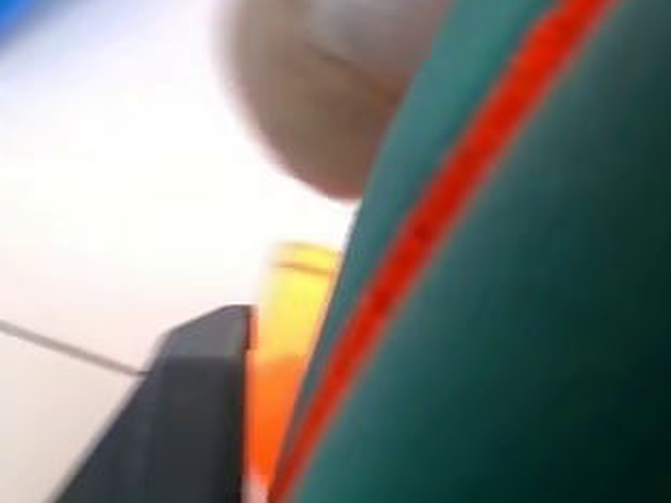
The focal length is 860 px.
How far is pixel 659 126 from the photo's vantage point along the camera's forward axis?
5.4cm

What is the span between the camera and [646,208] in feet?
0.176

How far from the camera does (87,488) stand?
0.221 feet

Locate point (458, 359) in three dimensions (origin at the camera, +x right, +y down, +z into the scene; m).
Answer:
(0.008, 0.007, 0.057)

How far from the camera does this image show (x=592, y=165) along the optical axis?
0.055 meters

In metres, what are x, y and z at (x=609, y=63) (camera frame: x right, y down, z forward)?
(0.017, -0.012, 0.055)

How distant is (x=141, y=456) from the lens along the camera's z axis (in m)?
0.067

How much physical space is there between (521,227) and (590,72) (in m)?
0.011

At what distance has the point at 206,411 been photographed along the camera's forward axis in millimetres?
72

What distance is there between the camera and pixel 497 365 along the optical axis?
56 millimetres

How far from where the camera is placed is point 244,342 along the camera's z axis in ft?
0.292

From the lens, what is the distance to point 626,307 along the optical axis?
0.175 ft

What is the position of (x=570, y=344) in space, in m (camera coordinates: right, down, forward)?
(0.015, 0.006, 0.054)
